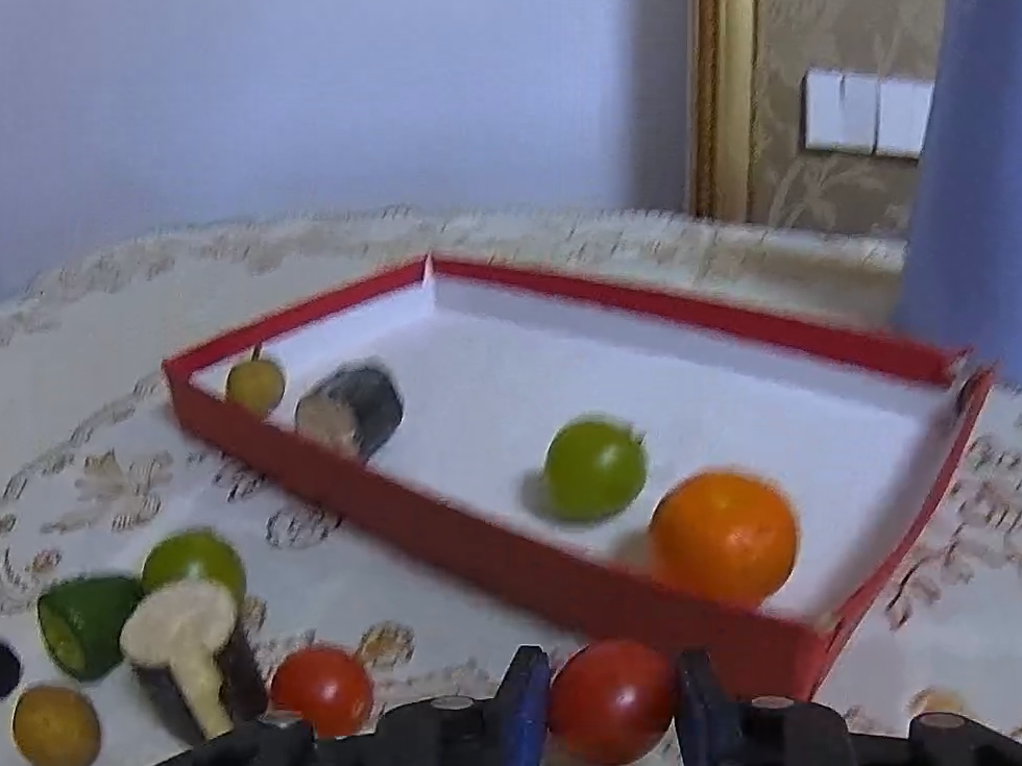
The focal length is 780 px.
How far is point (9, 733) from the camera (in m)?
0.172
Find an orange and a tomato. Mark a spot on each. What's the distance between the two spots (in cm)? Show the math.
Orange: at (725, 535), depth ≈ 21.1 cm
Tomato: at (615, 690), depth ≈ 12.5 cm
Difference across the image ≈ 3.6 cm
Depth difference = 21.1 − 12.5 = 8.6 cm
Total distance = √(difference across the image² + depth difference²) = √(3.6² + 8.6²) = 9.3 cm
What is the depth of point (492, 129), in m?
0.929
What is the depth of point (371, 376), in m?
0.293
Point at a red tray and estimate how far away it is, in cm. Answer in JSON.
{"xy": [858, 422], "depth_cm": 32.0}
